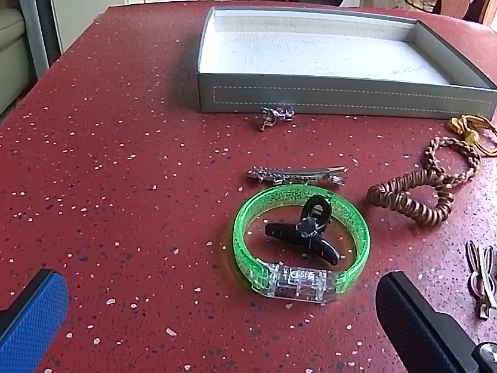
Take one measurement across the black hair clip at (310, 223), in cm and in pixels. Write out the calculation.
True size ~ 2.9 cm
Edges: (300, 246), (322, 197)
Size in the image = sqrt((322 - 300)**2 + (246 - 197)**2) = 54 px
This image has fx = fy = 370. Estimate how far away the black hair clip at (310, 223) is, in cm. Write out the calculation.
Distance = focal length * true size / size in the image = 370 * 2.9 / 54 = 19.9 cm
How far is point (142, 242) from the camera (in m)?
0.205
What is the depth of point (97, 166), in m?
0.260
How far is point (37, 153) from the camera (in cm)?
27.6
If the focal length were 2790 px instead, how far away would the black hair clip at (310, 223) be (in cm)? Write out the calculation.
Distance = focal length * true size / size in the image = 2790 * 2.9 / 54 = 149.8 cm
